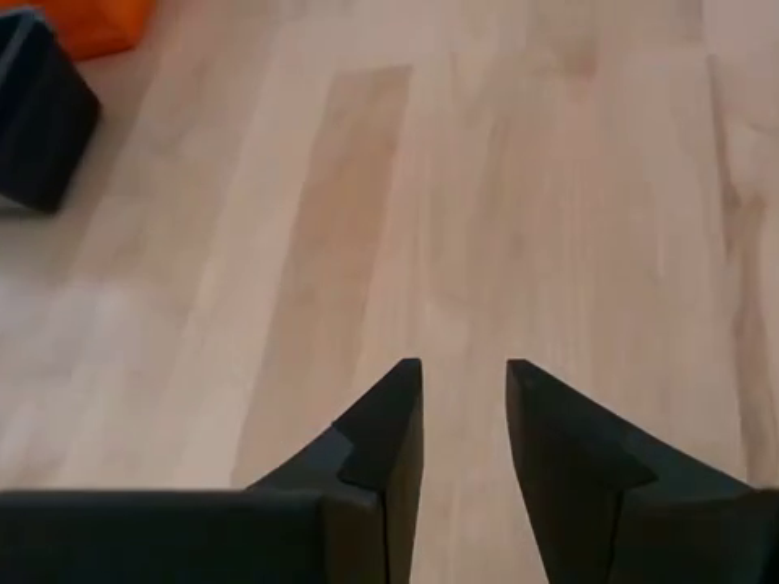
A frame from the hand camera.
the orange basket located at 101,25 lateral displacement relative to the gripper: 22 centimeters left
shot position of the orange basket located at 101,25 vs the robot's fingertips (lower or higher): higher
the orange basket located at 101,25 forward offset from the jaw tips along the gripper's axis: 30 centimeters
